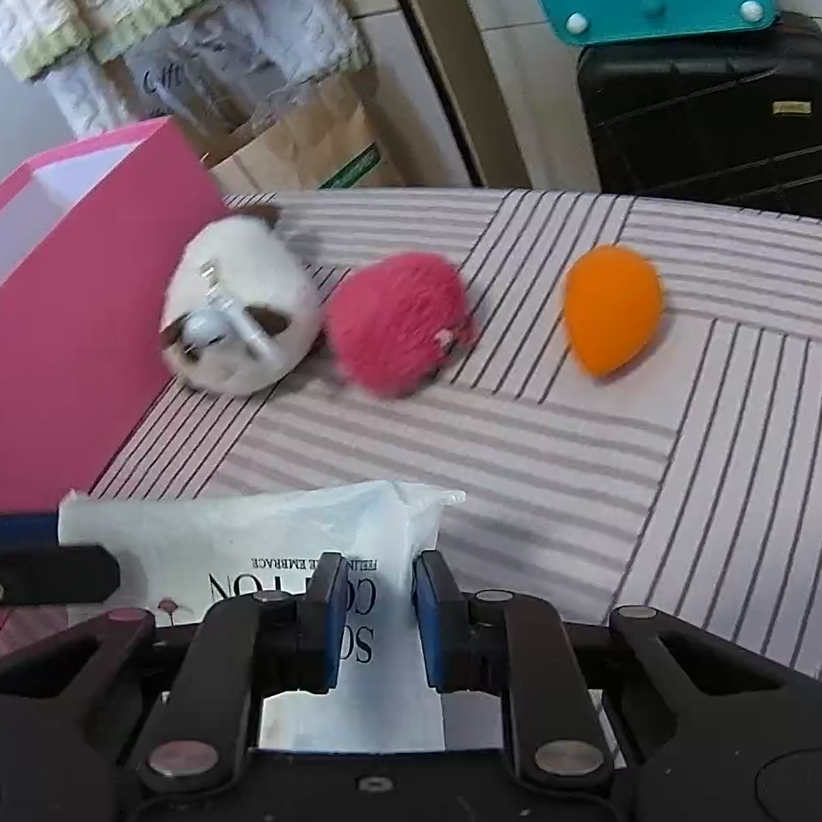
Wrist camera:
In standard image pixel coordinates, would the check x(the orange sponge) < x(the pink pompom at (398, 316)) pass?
no
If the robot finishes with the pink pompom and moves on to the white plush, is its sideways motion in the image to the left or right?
left
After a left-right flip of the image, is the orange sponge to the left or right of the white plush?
left
